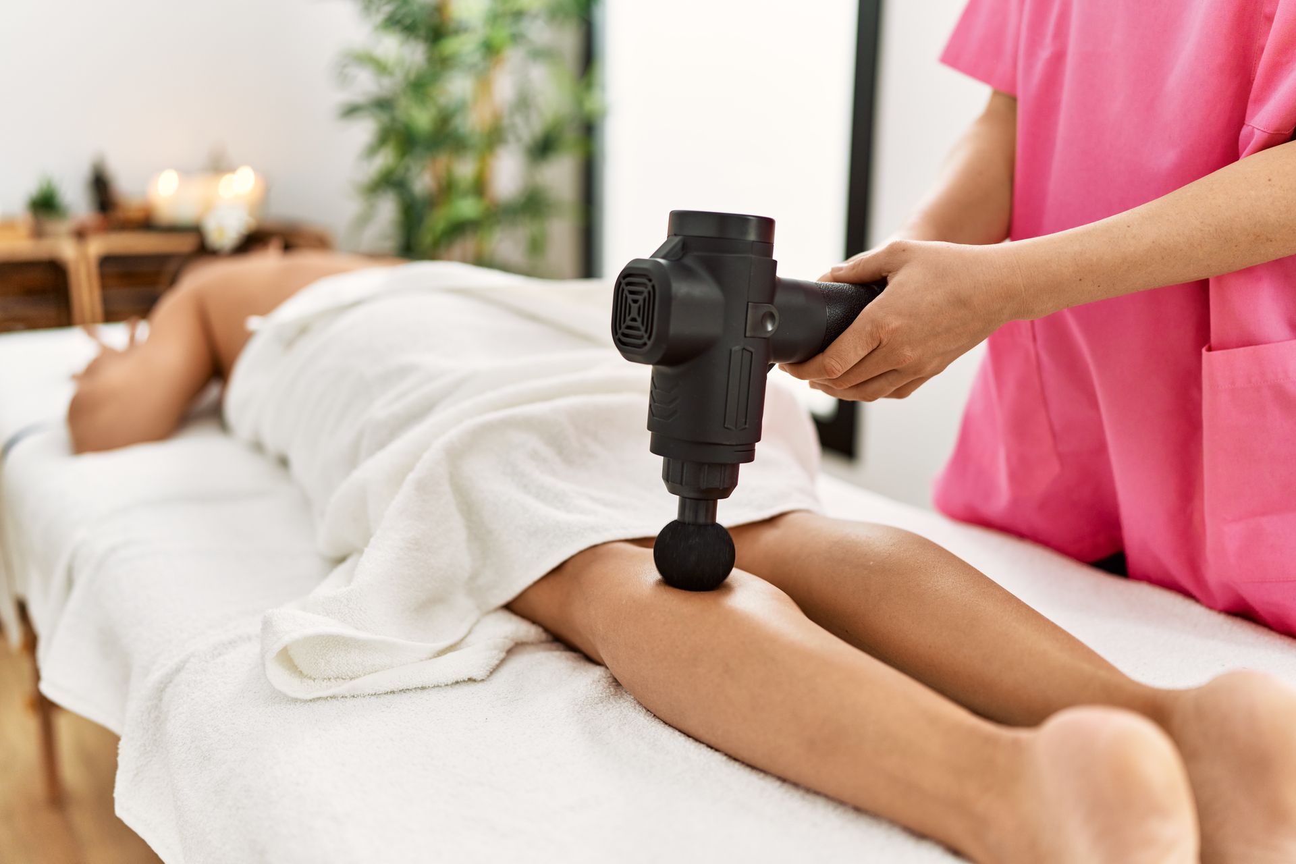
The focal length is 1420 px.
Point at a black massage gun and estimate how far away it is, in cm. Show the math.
Location: (715, 363)
Edge pixels: (682, 586), (739, 215)
Apparent span = sqrt((739 - 682)^2 + (586 - 215)^2) = 375 px
Real span ≈ 24.0 cm
Depth = focal length * real span / apparent span = 1420 * 24.0 / 375 = 90.9 cm
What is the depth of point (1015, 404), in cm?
126.9
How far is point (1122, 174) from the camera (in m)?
1.122
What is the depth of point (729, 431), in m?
0.910
